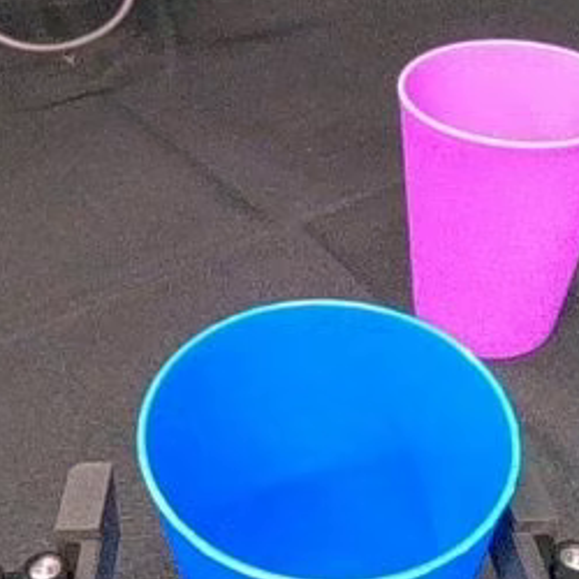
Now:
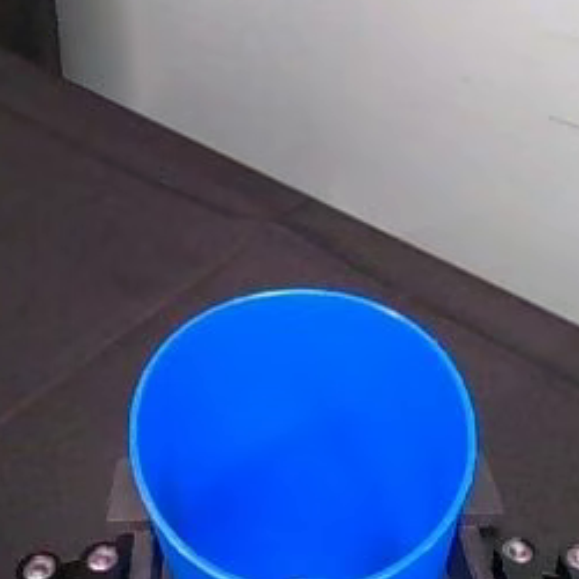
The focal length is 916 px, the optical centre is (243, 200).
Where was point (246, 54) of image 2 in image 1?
out of view
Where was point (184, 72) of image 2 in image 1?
out of view
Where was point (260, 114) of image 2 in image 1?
out of view
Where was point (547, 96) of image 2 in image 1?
out of view
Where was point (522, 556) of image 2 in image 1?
on the gripper
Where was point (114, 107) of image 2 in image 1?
out of view
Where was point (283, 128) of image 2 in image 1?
out of view
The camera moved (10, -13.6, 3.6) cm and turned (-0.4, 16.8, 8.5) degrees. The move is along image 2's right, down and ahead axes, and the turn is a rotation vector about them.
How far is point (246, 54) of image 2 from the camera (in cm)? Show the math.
Same point in image 1: out of view, so can't triangulate
Depth: about 88.3 cm
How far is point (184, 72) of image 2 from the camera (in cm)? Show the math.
Same point in image 1: out of view, so can't triangulate
Depth: about 95.8 cm
